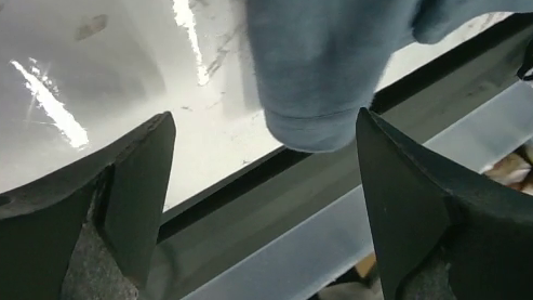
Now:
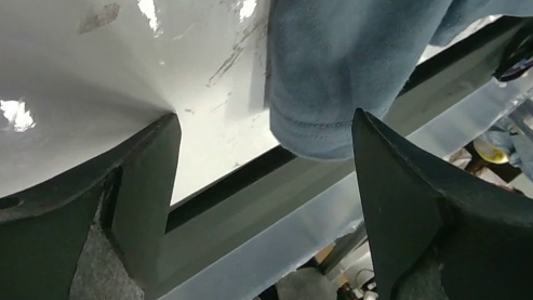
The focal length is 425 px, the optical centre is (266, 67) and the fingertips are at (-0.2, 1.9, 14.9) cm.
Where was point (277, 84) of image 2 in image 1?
[261, 82]
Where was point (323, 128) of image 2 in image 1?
[308, 121]
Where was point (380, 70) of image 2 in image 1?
[353, 66]
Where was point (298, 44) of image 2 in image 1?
[274, 45]
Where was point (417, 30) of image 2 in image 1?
[384, 28]
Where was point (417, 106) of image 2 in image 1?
[434, 108]
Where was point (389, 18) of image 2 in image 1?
[357, 18]
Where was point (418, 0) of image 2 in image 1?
[381, 0]
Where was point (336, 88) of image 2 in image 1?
[316, 83]
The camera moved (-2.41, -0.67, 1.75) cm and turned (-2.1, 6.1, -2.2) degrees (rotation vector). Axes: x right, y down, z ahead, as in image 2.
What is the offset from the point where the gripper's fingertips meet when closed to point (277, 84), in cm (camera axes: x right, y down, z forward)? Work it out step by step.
In image 1: (261, 82)
Lens distortion: small
Without the rotation = (261, 82) rotated by (2.1, -6.1, 2.2) degrees = (215, 65)
Parallax in x = 215 − 277 = -62 px
Pixels from centre = 215 − 266 = -51 px
Depth = (focal length × move right − pixels from centre × move ahead) / parallax = (425 × (-2.41) − (-51) × 1.75) / (-62) = (-1024.25 − (-89.25)) / (-62) = -935 / (-62) = 15.1 cm
Right of the camera = (x − centre x) × depth / focal length = (277 − 266) × 15.1 / 425 = 0.4 cm
Down from the camera = (y − centre y) × depth / focal length = (84 − 67) × 15.1 / 425 = 0.6 cm
From the fingertips = (right, down, depth) − fingertips = (0.4, 0.6, 15.1) − (-0.2, 1.9, 14.9) = (0.6, -1.3, 0.2) cm
Would closing now pinch that exact spot? maybe
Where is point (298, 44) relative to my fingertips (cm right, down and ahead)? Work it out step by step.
In image 1: (274, 45)
Lens distortion: small
Without the rotation = (274, 45) rotated by (2.1, -6.1, 2.2) degrees = (230, 29)
Parallax in x = 230 − 298 = -68 px
Pixels from centre = 230 − 266 = -36 px
Depth = (focal length × move right − pixels from centre × move ahead) / parallax = (425 × (-2.41) − (-36) × 1.75) / (-68) = (-1024.25 − (-63)) / (-68) = -961.25 / (-68) = 14.1 cm
Right of the camera = (x − centre x) × depth / focal length = (298 − 266) × 14.1 / 425 = 1.1 cm
Down from the camera = (y − centre y) × depth / focal length = (44 − 67) × 14.1 / 425 = -0.8 cm
From the fingertips = (right, down, depth) − fingertips = (1.1, -0.8, 14.1) − (-0.2, 1.9, 14.9) = (1.3, -2.7, -0.8) cm
Would closing now pinch that exact spot? no
